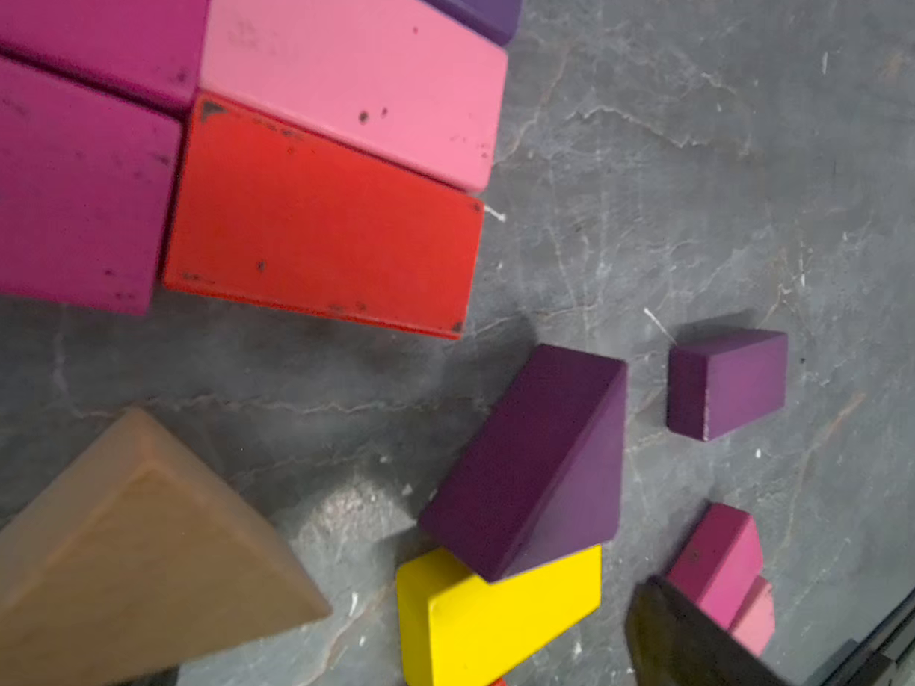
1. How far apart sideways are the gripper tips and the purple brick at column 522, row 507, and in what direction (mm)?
It comes to 27 millimeters to the right.
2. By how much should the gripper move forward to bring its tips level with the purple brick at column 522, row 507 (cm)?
The purple brick at column 522, row 507 is 1.8 centimeters ahead.
